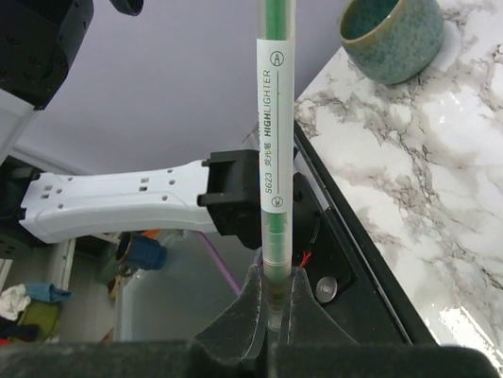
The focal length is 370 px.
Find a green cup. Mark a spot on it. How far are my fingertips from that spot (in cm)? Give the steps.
Where the fingertips would meet: pixel (281, 278), depth: about 14.9 cm
Green cup: pixel (392, 38), depth: about 38.1 cm
Forward = object depth - fingertip depth = 38.1 - 14.9 = 23.2 cm
Right of the fingertips: about 10.5 cm
Down from the fingertips: about -21.7 cm
Distance = sqrt(forward^2 + right^2 + down^2) = sqrt(23.2^2 + 10.5^2 + (-21.7)^2) = 33.5 cm
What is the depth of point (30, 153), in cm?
59.1
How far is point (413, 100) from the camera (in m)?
0.422
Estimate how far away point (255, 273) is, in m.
0.135
